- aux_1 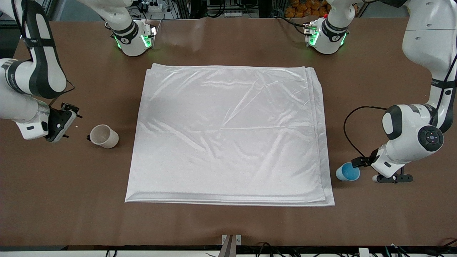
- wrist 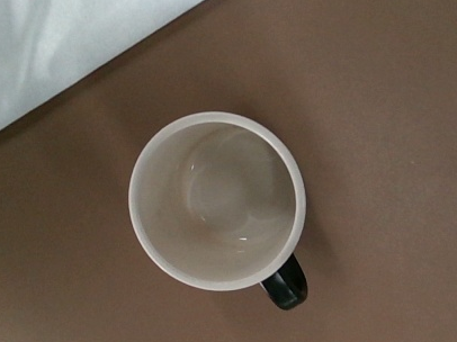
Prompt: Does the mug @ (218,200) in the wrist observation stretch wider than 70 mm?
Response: Yes.

